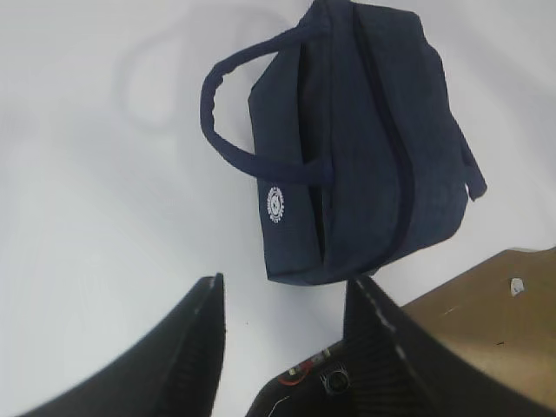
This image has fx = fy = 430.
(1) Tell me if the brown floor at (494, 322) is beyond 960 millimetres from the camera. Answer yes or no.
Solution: No
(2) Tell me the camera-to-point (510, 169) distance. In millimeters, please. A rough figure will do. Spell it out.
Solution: Five hundred thirty-six millimetres
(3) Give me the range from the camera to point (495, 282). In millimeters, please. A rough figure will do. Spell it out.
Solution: Four hundred ninety-three millimetres
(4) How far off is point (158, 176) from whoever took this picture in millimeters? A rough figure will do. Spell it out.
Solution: Four hundred sixty-one millimetres
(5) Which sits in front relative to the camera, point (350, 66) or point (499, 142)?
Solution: Point (350, 66)
